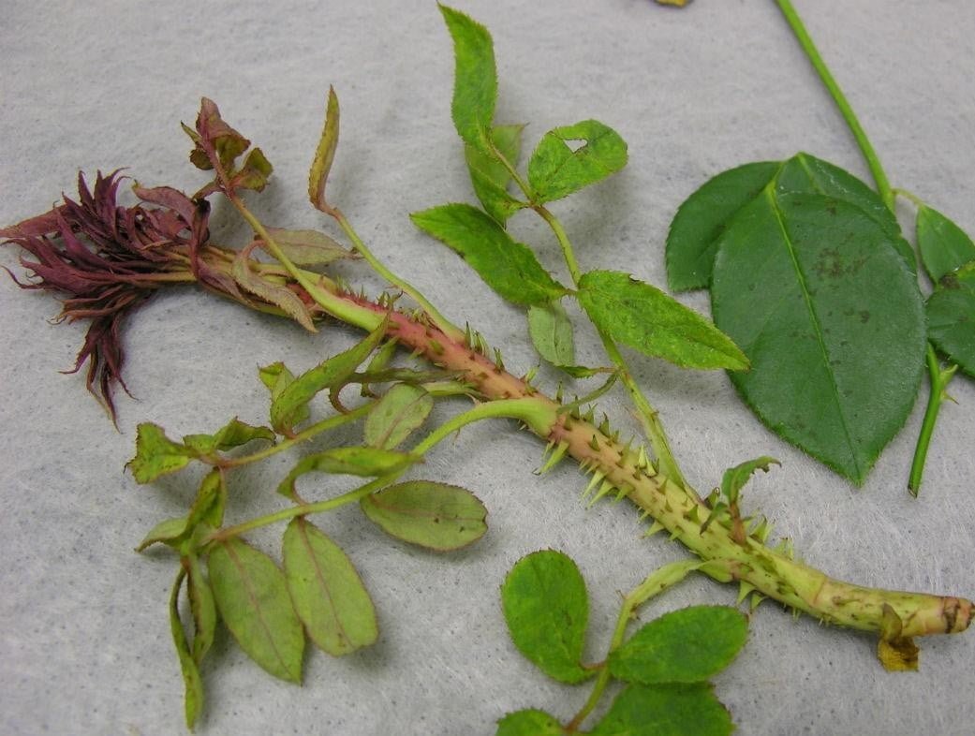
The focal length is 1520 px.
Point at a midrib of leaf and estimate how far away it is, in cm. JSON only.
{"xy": [815, 325], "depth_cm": 26.1}
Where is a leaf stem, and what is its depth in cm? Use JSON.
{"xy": [929, 416], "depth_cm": 26.3}
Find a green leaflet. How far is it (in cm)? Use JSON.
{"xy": [822, 325], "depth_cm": 26.1}
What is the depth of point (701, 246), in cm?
27.6
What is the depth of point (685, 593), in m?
0.250
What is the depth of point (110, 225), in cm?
26.0
